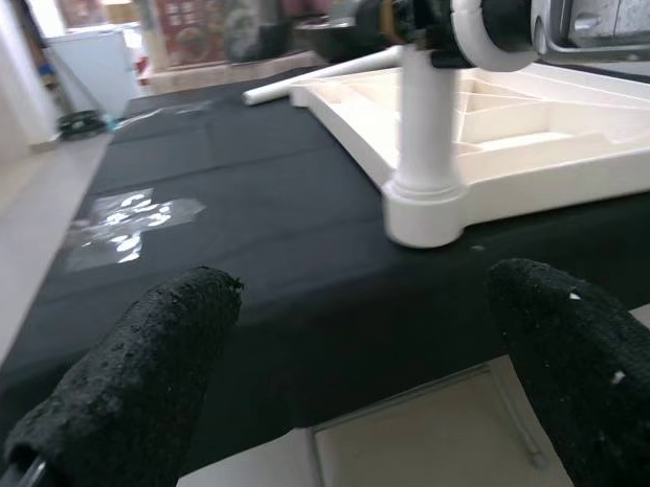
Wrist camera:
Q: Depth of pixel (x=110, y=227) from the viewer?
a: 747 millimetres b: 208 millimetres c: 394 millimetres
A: c
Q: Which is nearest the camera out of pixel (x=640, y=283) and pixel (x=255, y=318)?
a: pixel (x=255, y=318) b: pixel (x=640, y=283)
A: a
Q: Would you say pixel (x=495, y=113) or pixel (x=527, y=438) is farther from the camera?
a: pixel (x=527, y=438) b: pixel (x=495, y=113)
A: a
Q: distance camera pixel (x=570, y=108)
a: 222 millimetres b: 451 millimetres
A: b
